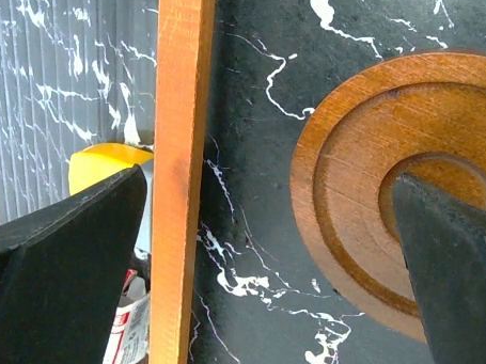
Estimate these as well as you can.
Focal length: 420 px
Aligning the TCP with the rimmed wooden coaster at [480, 125] requires a shift to the right.
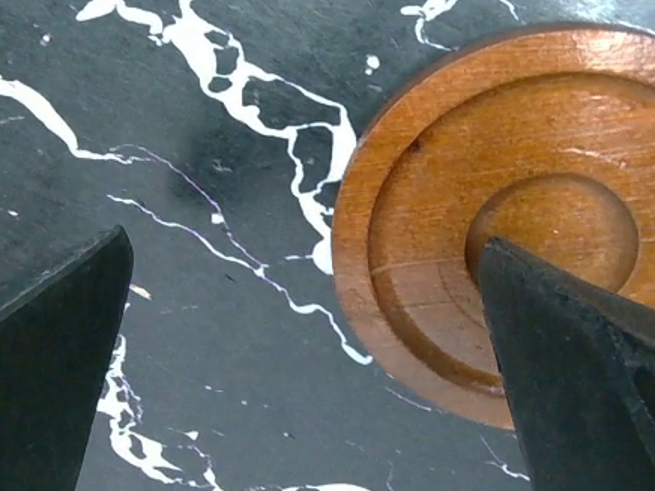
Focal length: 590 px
Aligning the TCP with the rimmed wooden coaster at [609, 149] requires a shift to the right.
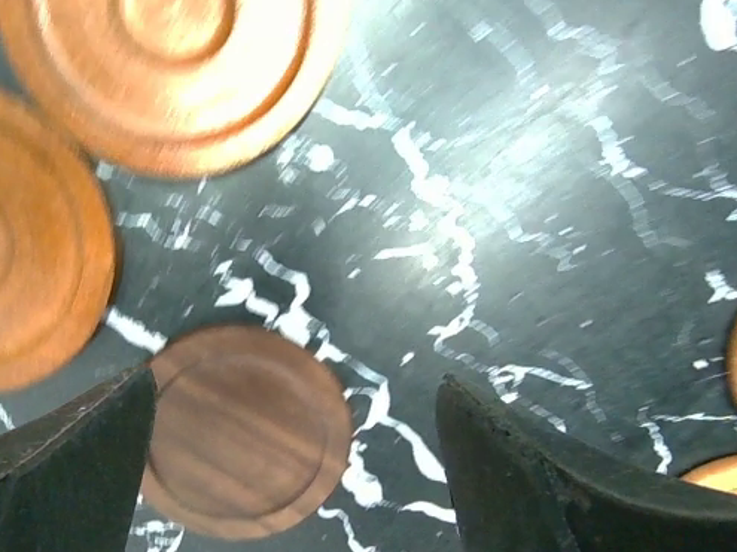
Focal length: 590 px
Aligning the TCP with the rimmed wooden coaster at [252, 438] requires a shift to the left.
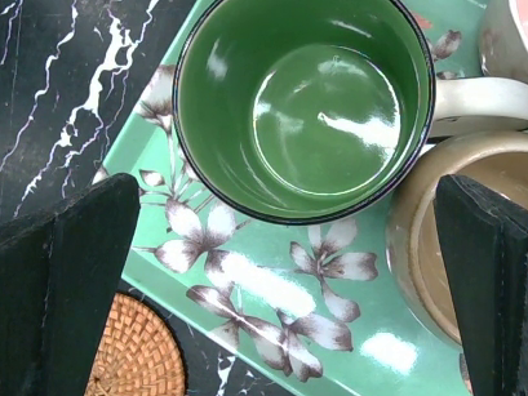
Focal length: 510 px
Aligning the TCP with the wicker coaster at [136, 388] requires a shift to the left.
